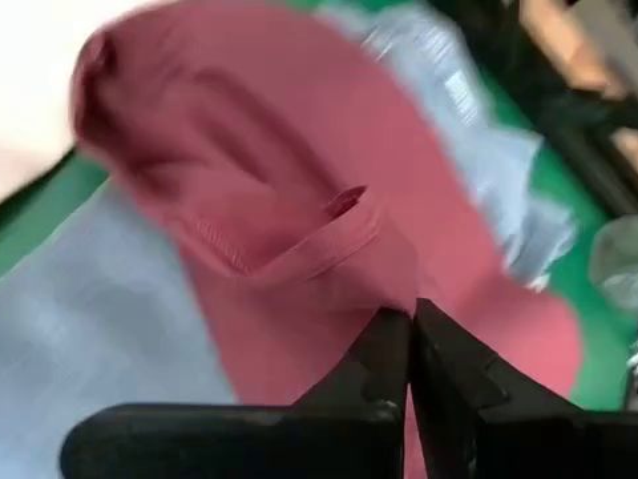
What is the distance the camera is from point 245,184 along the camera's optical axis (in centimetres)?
16.5

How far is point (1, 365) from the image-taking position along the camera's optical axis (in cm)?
14.4

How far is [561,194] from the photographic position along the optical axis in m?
0.38

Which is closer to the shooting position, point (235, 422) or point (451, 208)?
point (235, 422)

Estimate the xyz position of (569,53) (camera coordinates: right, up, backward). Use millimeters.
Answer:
(262, 194, -429)

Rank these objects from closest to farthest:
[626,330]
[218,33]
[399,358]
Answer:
[399,358]
[218,33]
[626,330]

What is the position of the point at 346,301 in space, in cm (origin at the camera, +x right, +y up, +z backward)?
(0.7, -1.6, -11.1)

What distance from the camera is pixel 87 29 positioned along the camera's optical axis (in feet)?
0.76

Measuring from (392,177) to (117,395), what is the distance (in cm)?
13.9

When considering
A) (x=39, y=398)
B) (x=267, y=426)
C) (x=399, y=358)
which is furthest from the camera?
(x=39, y=398)

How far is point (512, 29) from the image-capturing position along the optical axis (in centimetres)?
36.0

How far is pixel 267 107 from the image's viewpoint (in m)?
0.18

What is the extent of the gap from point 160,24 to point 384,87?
0.334 ft

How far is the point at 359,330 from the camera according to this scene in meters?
0.11

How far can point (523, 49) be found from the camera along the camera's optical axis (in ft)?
1.20

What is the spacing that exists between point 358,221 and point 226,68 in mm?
113

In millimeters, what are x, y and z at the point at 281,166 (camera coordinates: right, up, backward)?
(-15, 30, -180)

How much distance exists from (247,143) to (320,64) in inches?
2.13

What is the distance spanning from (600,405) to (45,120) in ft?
1.43

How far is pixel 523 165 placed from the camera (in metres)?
0.27

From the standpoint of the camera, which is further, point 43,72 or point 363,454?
point 43,72

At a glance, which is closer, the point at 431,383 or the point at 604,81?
the point at 431,383

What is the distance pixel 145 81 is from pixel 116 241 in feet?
0.22
